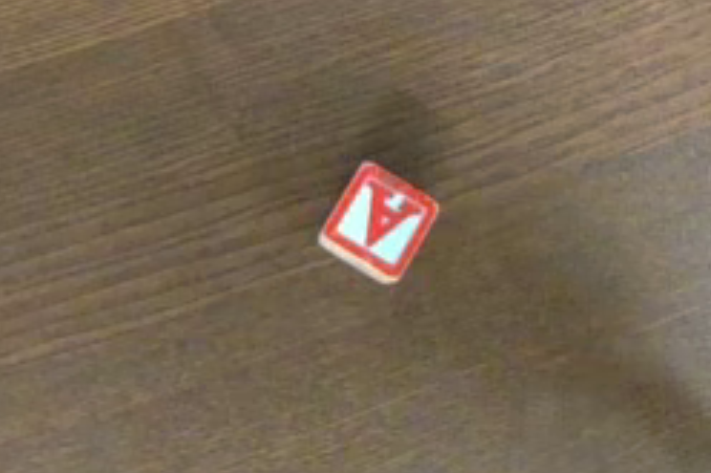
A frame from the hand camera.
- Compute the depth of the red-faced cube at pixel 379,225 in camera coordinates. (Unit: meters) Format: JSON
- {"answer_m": 0.31}
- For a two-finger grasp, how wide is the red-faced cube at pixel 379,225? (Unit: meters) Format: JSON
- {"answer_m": 0.03}
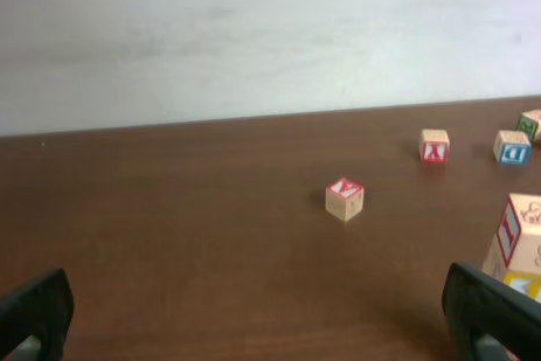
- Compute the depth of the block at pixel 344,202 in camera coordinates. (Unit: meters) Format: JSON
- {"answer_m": 0.40}
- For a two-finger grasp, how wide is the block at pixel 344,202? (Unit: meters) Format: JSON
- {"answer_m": 0.04}
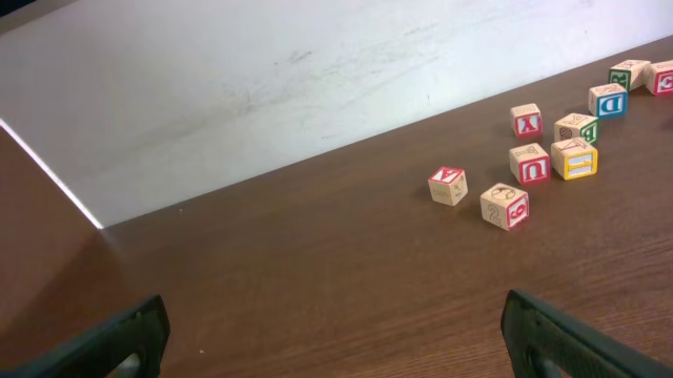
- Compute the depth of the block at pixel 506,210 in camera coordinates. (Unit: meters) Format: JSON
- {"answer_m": 0.31}
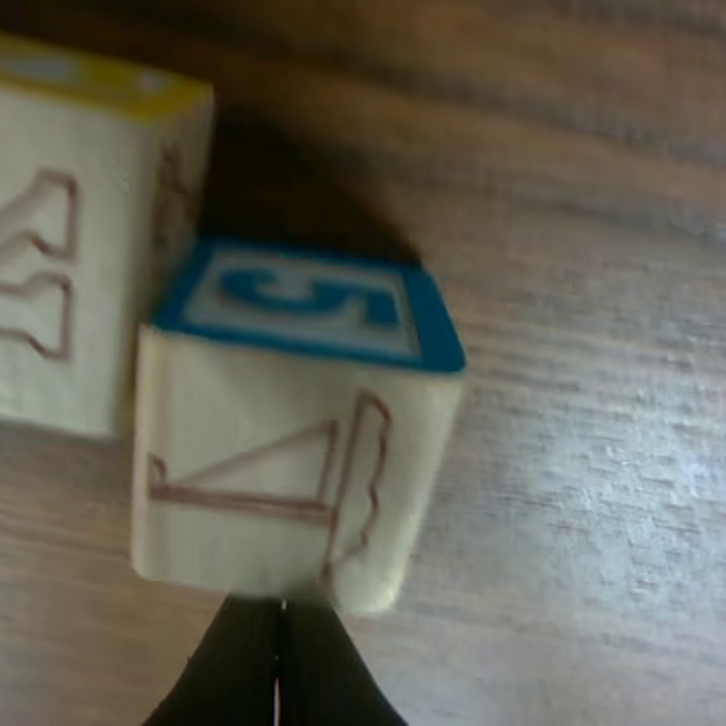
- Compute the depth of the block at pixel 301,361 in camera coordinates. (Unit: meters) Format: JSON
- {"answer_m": 0.05}
